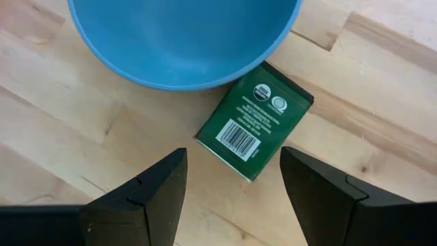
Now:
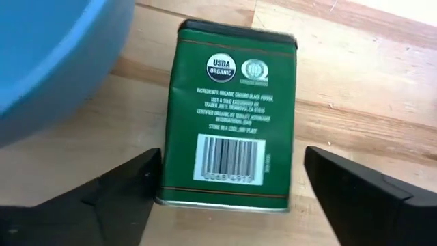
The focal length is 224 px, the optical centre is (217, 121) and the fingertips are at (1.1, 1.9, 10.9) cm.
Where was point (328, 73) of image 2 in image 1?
[380, 91]
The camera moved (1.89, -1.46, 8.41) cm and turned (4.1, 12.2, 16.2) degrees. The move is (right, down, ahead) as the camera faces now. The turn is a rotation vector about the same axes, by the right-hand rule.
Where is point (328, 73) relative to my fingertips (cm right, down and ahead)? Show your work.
Match in image 1: (380, 91)
Lens distortion: small, but the parallax is too slight for a reliable depth
Estimated depth ≈ 14.2 cm
Right of the camera = (x − centre x) × depth / focal length = (328 − 217) × 14.2 / 224 = 7.0 cm
Down from the camera = (y − centre y) × depth / focal length = (73 − 121) × 14.2 / 224 = -3.0 cm
Offset = (right, down, depth) − fingertips = (7.0, -3.0, 14.2) − (1.1, 1.9, 10.9) = (5.9, -4.9, 3.3) cm
If I closed now, would that point be between the fingertips? no
